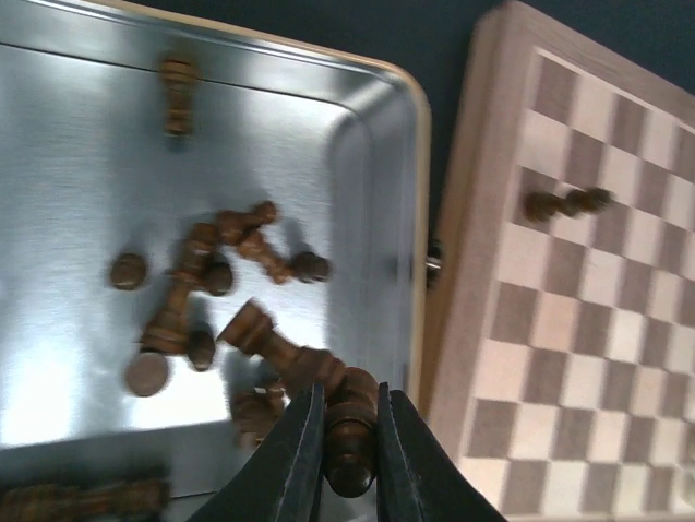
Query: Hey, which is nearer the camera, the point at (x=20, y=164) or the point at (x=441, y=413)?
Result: The point at (x=20, y=164) is the nearer one.
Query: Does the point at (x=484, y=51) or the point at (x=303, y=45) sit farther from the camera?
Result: The point at (x=484, y=51) sits farther back.
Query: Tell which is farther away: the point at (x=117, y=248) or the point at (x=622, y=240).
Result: The farther one is the point at (x=622, y=240).
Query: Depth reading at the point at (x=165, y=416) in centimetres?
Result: 18.5 centimeters or so.
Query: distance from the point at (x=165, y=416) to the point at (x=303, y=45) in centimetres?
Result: Looks like 16.0 centimeters.
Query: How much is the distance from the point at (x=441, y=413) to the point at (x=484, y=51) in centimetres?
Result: Roughly 18.9 centimeters.
